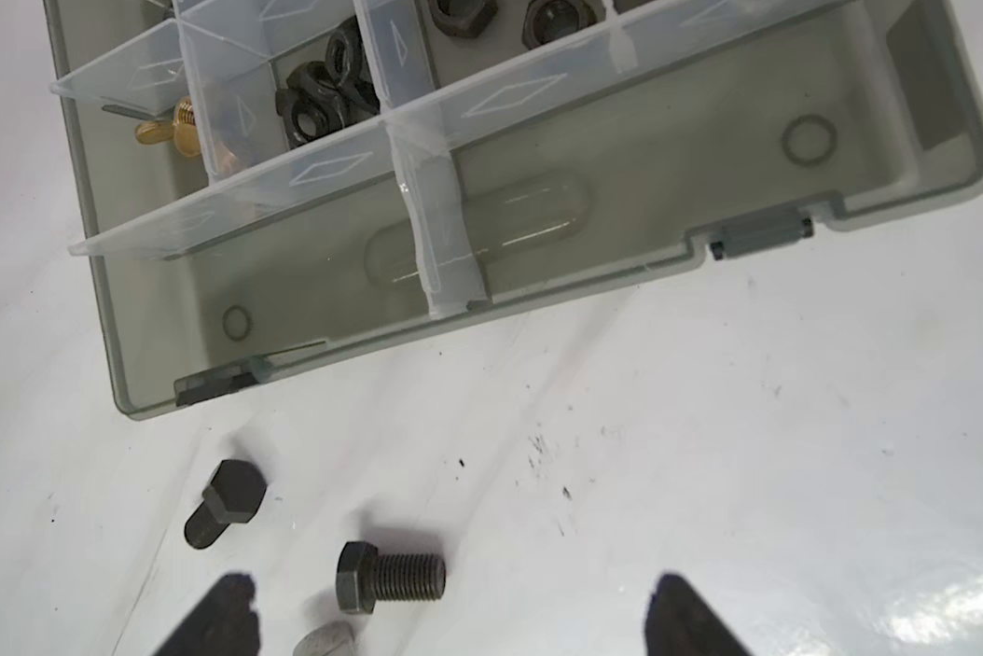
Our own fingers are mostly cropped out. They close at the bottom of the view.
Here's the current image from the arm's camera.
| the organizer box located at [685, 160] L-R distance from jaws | 8 cm to the right |
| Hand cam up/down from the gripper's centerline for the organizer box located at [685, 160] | up |
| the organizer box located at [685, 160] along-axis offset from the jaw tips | 15 cm |
